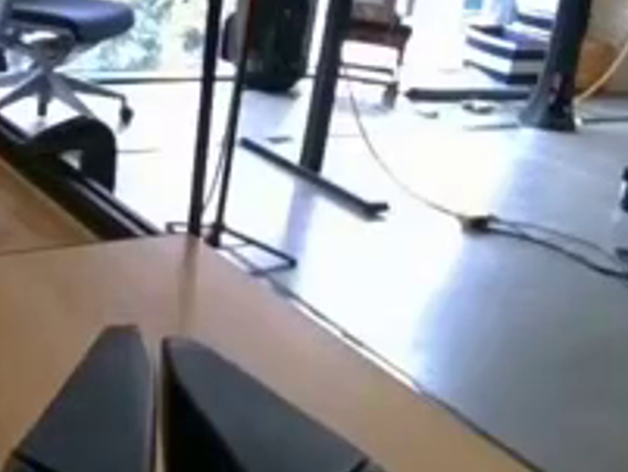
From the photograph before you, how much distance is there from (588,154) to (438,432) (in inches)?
167.28

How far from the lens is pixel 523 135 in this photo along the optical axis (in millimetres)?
4627

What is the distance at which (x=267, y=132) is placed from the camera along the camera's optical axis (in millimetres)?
3976

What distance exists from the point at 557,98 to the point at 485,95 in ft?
1.262

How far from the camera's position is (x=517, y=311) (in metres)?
2.882

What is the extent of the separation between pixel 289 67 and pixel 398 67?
0.884 metres

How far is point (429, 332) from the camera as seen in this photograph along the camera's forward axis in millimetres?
2652

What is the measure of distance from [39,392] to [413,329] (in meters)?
2.317

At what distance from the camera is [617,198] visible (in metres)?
3.932

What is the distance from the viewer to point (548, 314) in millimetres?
2899

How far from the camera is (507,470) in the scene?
0.383m

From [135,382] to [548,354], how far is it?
2652mm

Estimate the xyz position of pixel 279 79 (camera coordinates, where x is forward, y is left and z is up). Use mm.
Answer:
(4167, 154, 633)

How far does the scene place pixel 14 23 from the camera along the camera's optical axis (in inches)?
136.14

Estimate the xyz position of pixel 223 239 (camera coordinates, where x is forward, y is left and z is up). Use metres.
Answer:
(3.021, 0.277, -0.009)

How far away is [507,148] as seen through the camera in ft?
14.318

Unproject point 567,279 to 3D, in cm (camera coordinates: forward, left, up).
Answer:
(318.0, -70.2, -12.4)
